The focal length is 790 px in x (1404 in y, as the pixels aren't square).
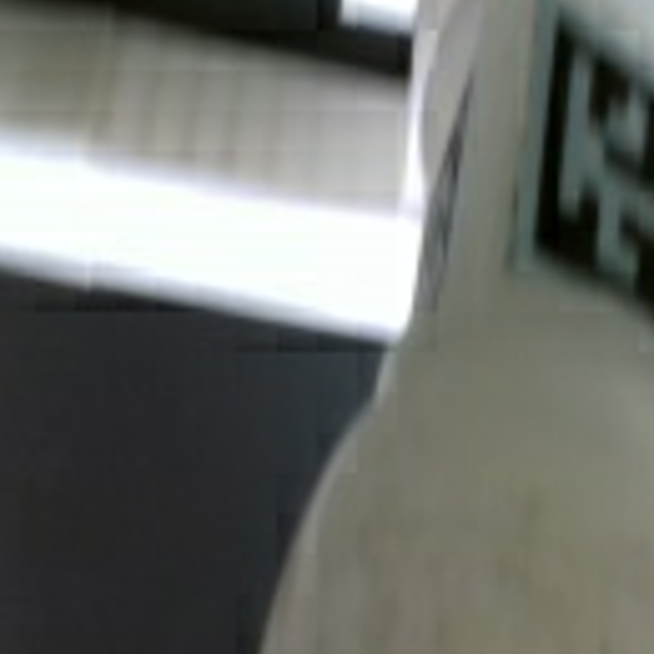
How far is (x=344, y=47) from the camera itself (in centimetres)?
20.9

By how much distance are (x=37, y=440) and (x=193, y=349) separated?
66 mm

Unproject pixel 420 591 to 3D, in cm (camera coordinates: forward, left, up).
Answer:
(6.8, -0.8, -1.3)

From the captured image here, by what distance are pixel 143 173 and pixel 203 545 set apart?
13.1 centimetres

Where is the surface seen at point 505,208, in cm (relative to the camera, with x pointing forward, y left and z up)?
(9.3, -2.1, 0.8)

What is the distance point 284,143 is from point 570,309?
0.397 feet

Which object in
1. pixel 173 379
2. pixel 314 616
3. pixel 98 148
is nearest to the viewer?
pixel 314 616

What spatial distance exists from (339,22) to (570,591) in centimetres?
15.2

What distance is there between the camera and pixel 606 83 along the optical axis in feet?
0.338

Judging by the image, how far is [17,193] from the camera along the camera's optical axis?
0.654 feet

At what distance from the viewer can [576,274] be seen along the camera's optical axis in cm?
9.2

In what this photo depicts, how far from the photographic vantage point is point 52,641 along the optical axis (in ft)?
1.126

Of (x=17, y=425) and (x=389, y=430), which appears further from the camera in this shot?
(x=17, y=425)

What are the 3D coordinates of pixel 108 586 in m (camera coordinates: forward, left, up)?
(0.323, 0.086, -0.058)

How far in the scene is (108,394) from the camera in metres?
0.275

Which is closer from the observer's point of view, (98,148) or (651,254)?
(651,254)

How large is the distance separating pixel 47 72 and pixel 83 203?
2.0 centimetres

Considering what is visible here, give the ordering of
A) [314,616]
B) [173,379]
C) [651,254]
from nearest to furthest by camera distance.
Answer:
[314,616]
[651,254]
[173,379]

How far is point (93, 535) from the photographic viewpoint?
12.19 inches

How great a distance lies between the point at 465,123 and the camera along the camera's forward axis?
9.1cm

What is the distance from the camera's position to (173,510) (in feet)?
0.981

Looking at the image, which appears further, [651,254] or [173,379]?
[173,379]

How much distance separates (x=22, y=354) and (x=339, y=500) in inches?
8.92
